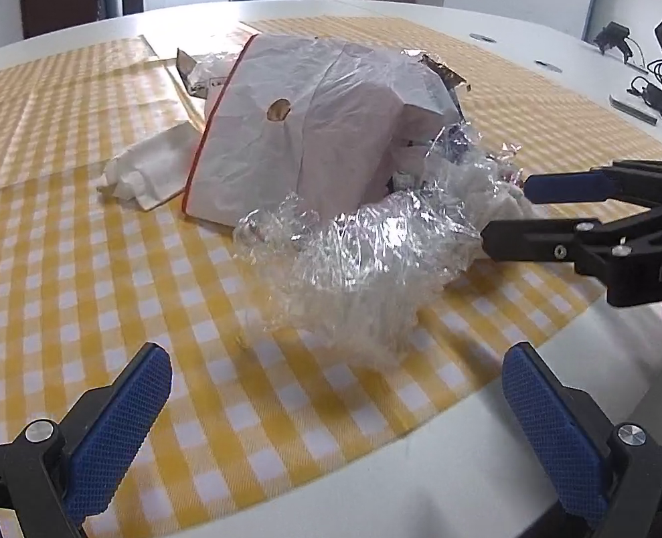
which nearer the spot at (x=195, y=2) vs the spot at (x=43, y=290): spot at (x=43, y=290)
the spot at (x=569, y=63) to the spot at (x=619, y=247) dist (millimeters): 919
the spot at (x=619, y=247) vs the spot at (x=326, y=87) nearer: spot at (x=619, y=247)
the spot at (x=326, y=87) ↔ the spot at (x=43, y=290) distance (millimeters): 182
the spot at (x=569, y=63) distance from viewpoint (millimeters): 759
